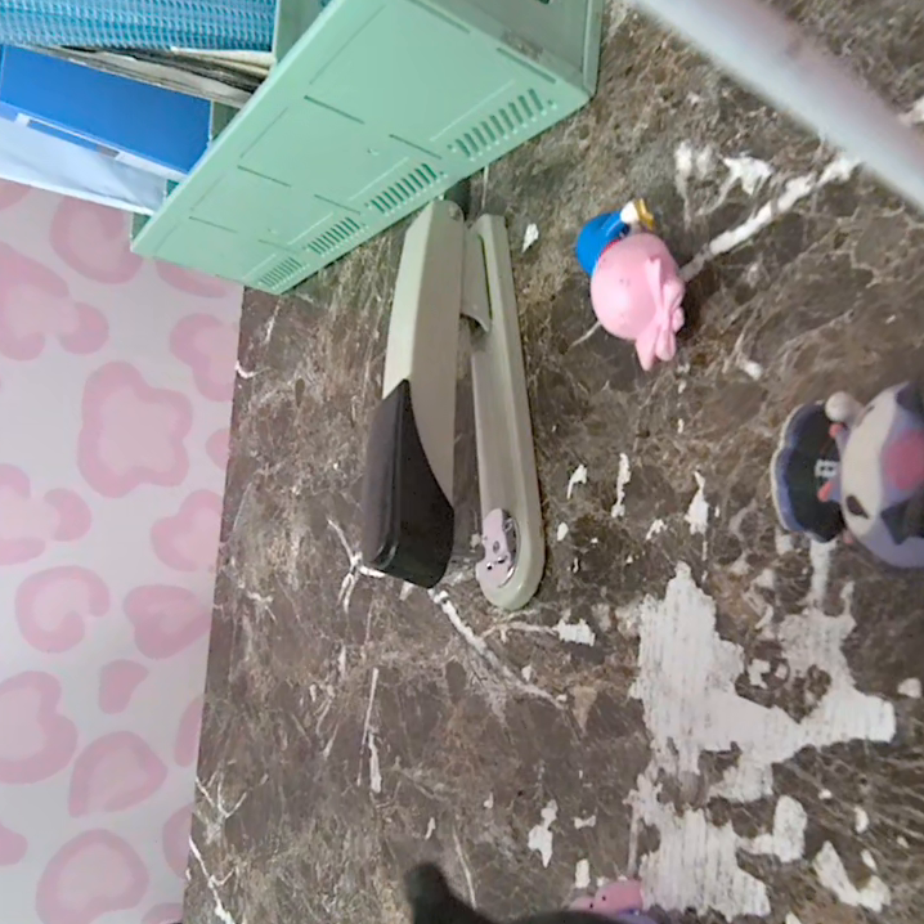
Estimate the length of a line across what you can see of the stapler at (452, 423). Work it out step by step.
Real size ≈ 13.6 cm
Edge pixels: (452, 202), (452, 548)
Size in the image = 548 − 202 = 346 px
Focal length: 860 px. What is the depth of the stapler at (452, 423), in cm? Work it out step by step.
Depth = focal length × real size ÷ size in the image = 860 × 13.6 ÷ 346 = 33.8 cm
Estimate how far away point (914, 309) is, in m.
0.21
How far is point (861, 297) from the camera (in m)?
0.22
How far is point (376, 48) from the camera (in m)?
0.30
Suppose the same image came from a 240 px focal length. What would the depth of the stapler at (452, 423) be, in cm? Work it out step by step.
Depth = focal length × real size ÷ size in the image = 240 × 13.6 ÷ 346 = 9.4 cm
